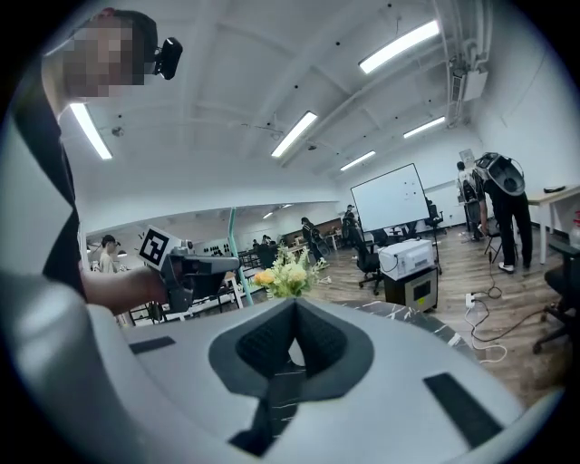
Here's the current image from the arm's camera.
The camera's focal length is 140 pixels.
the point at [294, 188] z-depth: 4.36m
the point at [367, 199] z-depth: 2.29m
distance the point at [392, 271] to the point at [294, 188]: 3.86m
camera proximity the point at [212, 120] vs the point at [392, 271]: the point at [392, 271]
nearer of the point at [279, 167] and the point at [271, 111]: the point at [271, 111]
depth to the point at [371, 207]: 2.27m
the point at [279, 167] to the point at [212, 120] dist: 2.41m
